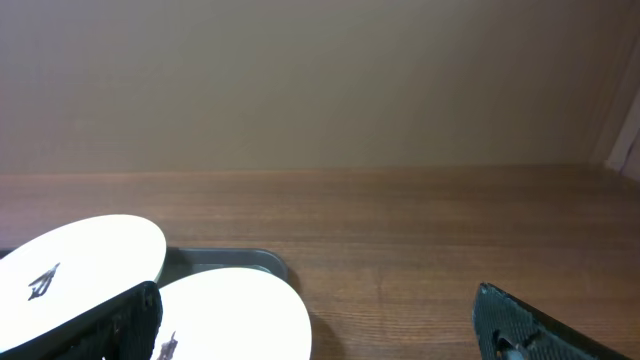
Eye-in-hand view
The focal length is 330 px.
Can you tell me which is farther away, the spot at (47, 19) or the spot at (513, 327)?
the spot at (47, 19)
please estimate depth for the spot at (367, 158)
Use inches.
24.4 inches
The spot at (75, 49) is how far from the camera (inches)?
21.2 inches
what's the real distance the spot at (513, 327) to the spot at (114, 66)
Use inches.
25.8 inches
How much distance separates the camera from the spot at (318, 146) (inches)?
24.0 inches
